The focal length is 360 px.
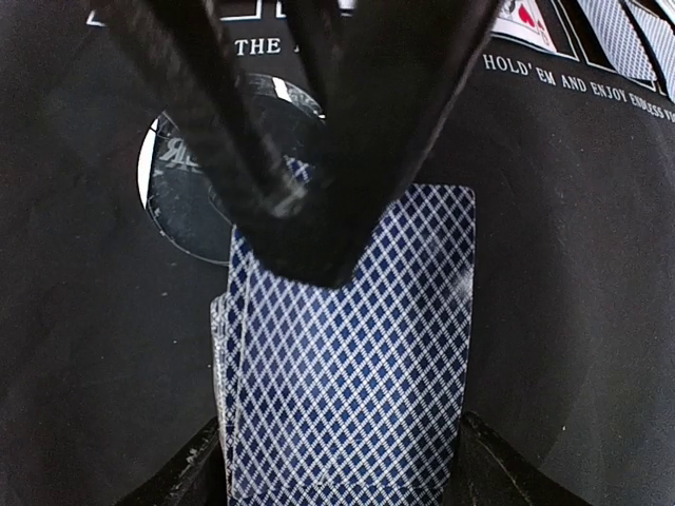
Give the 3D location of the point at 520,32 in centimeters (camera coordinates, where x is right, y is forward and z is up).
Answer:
(8.1, 12.6, 9.8)

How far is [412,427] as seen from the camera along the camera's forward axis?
0.271 ft

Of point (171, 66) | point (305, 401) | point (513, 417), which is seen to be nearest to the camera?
point (171, 66)

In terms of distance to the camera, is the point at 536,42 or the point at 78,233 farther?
the point at 536,42

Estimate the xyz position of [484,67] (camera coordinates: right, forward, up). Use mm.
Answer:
(58, 124, 74)

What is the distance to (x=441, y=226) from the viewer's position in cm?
9.1

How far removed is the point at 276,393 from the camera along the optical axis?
0.078 m

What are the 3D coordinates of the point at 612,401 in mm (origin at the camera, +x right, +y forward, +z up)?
(116, 113, -64)

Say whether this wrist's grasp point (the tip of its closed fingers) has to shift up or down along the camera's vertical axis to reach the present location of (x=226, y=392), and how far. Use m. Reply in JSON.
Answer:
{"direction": "up", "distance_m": 0.020}

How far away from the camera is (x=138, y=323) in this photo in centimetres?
9.1

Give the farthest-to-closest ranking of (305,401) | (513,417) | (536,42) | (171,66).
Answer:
(536,42)
(513,417)
(305,401)
(171,66)

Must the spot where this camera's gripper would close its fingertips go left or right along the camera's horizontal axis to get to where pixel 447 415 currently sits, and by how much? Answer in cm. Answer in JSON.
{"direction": "right", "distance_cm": 2.7}

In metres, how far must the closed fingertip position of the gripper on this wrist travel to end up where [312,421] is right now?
0.020

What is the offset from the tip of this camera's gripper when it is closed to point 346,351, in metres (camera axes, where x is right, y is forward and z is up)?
(0.000, -0.010, 0.028)

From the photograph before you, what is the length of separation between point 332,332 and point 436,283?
0.029 metres

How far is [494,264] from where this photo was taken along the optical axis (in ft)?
0.367

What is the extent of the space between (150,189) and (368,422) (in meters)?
0.089

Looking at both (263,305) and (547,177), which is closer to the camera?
(263,305)

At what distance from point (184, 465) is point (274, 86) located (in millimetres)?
109

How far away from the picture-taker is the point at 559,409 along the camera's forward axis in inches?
4.28

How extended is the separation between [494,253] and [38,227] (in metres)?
0.147

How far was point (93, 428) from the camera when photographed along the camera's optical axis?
3.18 inches

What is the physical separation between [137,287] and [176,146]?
0.143ft

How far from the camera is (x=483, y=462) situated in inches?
2.88

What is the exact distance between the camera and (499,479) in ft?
0.213

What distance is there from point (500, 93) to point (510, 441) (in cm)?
13.0

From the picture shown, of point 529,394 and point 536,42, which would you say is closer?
point 529,394
